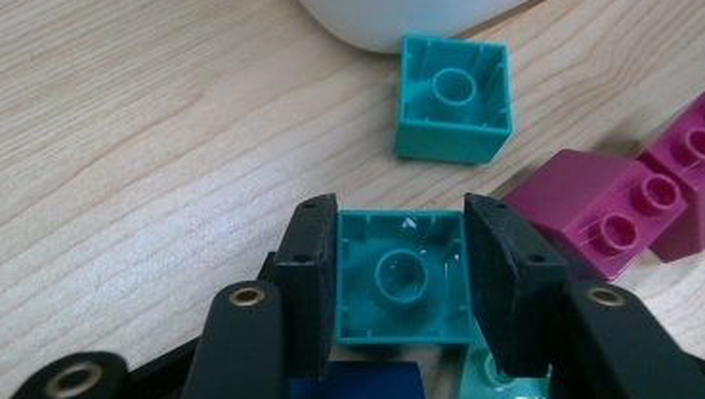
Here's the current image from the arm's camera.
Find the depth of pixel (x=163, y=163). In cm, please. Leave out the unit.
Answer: 13.1
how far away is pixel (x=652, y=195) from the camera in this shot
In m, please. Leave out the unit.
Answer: 0.101
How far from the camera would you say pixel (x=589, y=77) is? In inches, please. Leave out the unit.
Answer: 5.9
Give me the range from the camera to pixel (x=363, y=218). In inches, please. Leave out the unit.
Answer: 3.4
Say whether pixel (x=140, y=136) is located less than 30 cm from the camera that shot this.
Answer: yes
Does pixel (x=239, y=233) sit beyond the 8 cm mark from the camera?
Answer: yes
